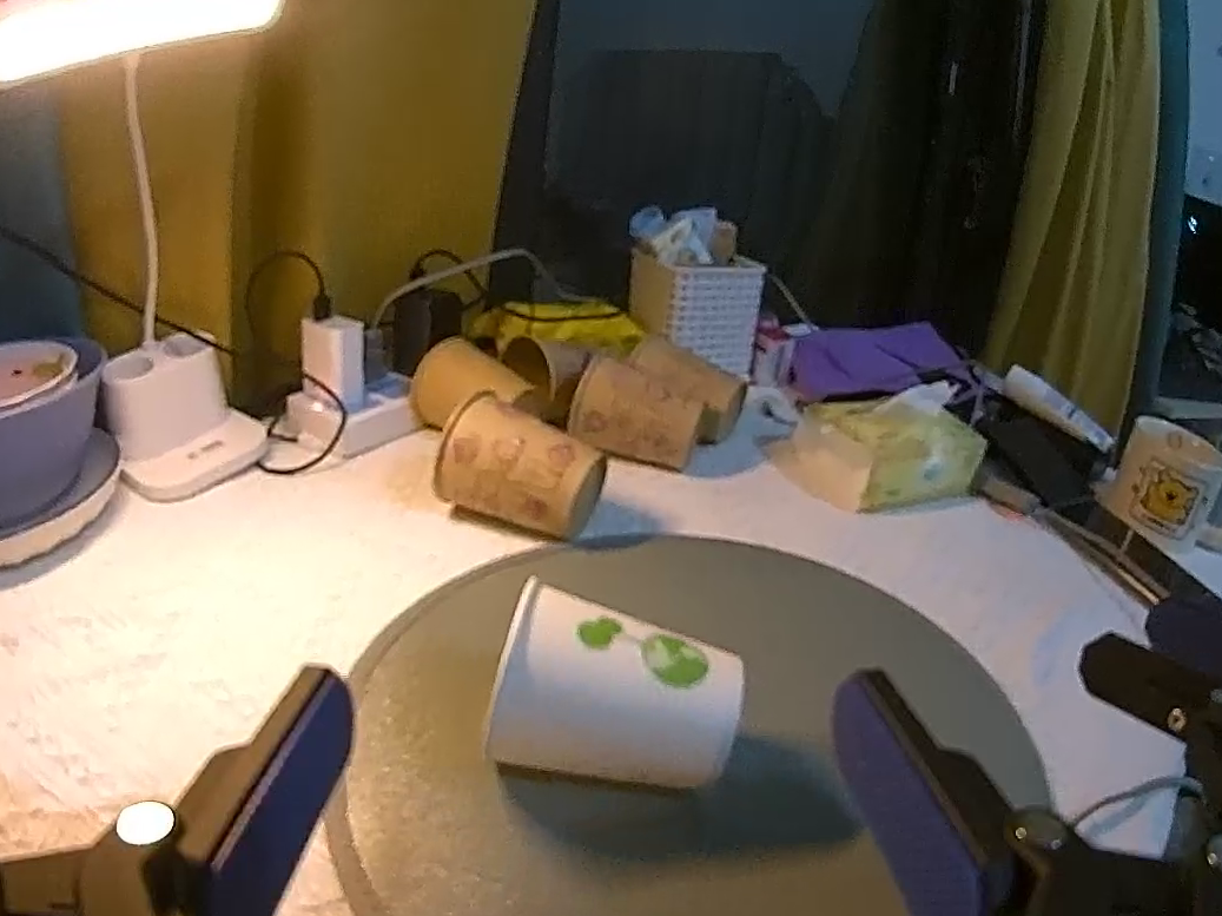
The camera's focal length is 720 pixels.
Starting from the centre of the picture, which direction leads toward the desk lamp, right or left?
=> left
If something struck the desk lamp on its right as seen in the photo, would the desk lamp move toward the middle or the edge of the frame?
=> the edge
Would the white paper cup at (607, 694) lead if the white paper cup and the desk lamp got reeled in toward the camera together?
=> yes
